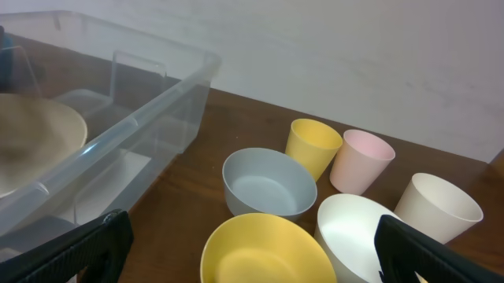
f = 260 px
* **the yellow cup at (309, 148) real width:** 6.8cm
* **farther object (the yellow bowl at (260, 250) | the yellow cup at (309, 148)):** the yellow cup
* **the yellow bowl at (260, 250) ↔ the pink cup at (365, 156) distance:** 18.7cm
